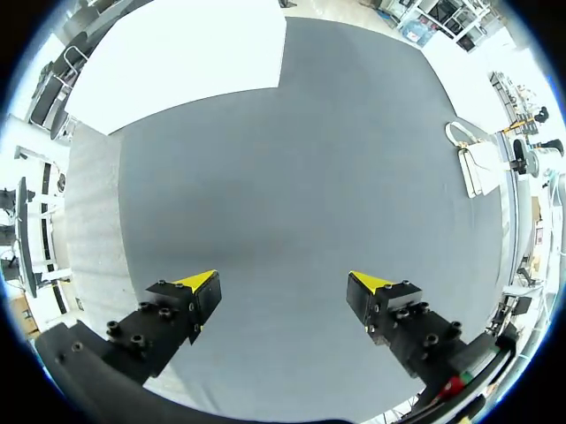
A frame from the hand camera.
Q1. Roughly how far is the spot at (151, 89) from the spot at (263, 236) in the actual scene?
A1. Around 28.8 cm, point to point.

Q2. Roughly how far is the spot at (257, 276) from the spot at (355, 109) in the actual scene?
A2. Around 33.8 cm, point to point.

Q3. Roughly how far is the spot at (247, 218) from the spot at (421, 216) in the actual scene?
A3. Around 32.9 cm, point to point.

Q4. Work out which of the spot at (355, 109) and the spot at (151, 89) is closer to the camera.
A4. The spot at (151, 89) is closer.

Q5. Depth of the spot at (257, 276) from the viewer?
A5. Close to 26.6 cm.

